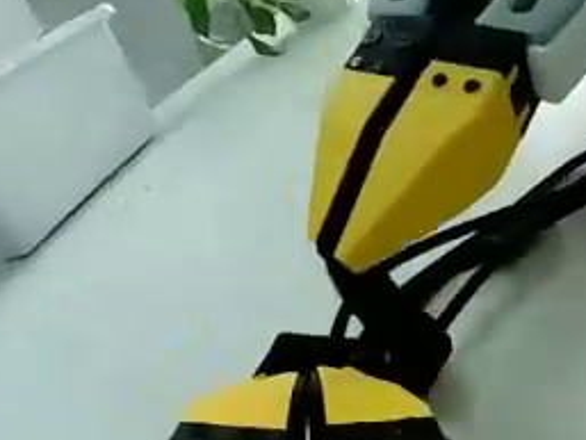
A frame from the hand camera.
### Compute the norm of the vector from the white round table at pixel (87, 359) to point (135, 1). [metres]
3.349

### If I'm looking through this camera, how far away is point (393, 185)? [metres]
0.107

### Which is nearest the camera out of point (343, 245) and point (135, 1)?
point (343, 245)

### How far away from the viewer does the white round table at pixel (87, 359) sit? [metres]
0.277

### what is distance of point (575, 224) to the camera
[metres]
0.156

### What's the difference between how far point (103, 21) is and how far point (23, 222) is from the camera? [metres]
0.098

